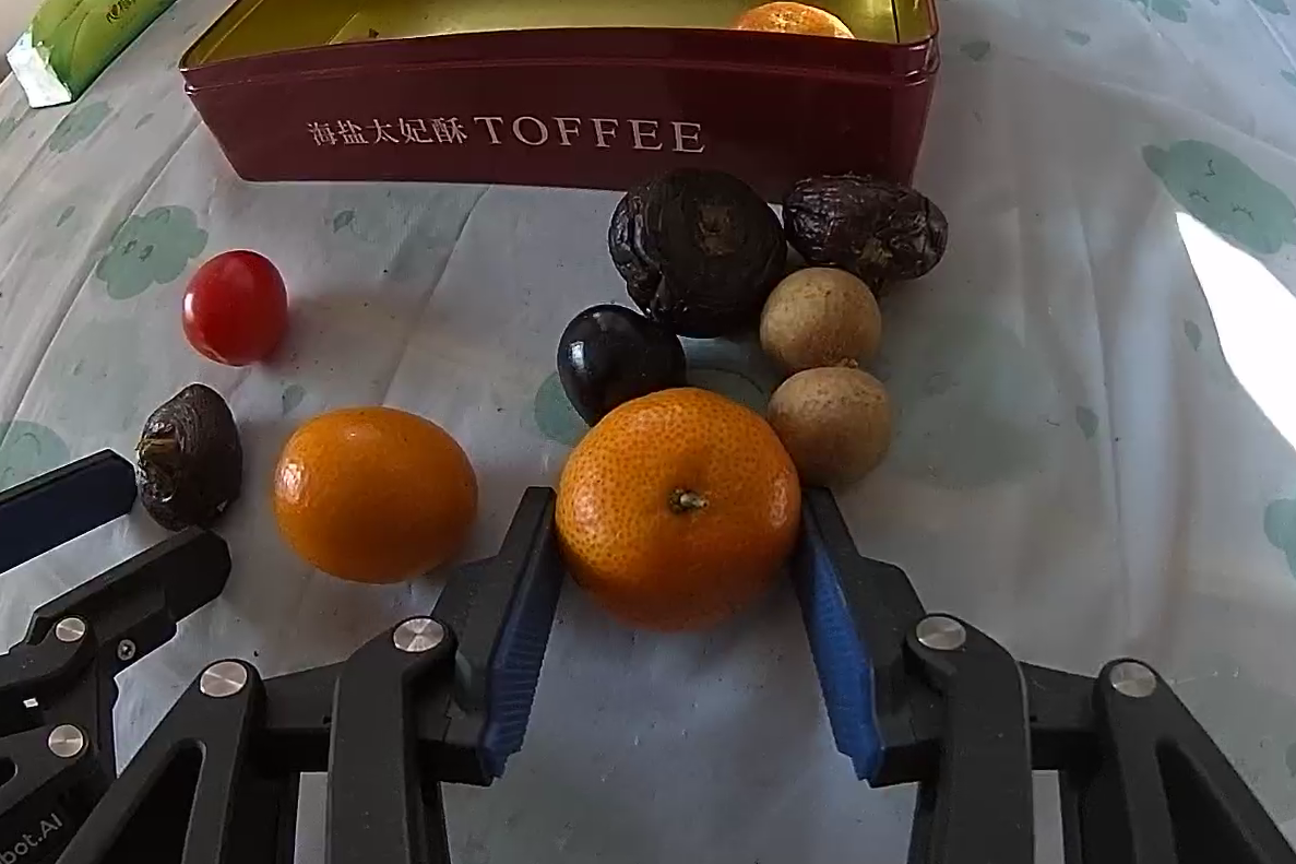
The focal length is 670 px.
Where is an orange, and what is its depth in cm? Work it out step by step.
Position in the image: (681, 488)
Edges: (593, 593), (765, 421)
Apparent size = √((765 − 593)² + (593 − 421)²) = 243 px
Actual size ≈ 3.9 cm
Distance from the camera = focal length × actual size ÷ apparent size = 670 × 3.9 ÷ 243 = 10.8 cm
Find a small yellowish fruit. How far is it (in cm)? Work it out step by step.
Position in the image: (828, 414)
Edges: (807, 371), (865, 473)
Apparent size = √((865 − 807)² + (473 − 371)²) = 117 px
Actual size ≈ 2.2 cm
Distance from the camera = focal length × actual size ÷ apparent size = 670 × 2.2 ÷ 117 = 12.6 cm
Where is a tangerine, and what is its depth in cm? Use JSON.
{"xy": [779, 14], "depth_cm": 17.1}
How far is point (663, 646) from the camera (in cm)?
11.6
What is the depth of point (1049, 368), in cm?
14.0
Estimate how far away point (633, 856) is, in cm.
9.4
